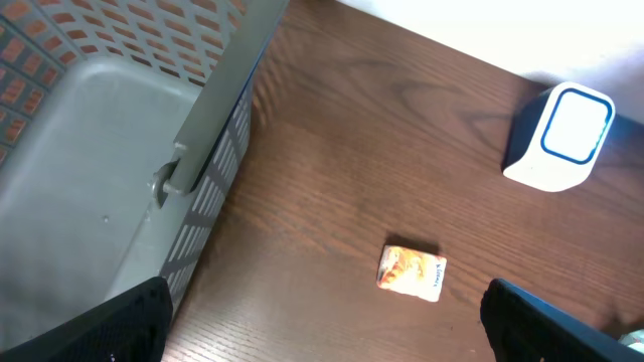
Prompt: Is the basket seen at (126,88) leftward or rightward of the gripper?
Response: left

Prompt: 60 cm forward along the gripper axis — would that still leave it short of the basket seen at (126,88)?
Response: no

